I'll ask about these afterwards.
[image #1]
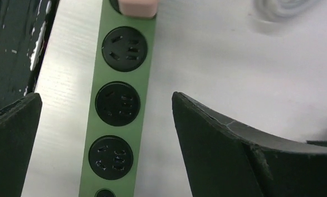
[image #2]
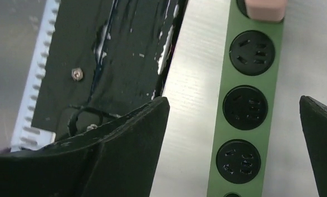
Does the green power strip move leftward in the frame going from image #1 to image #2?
no
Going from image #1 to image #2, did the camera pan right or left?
left
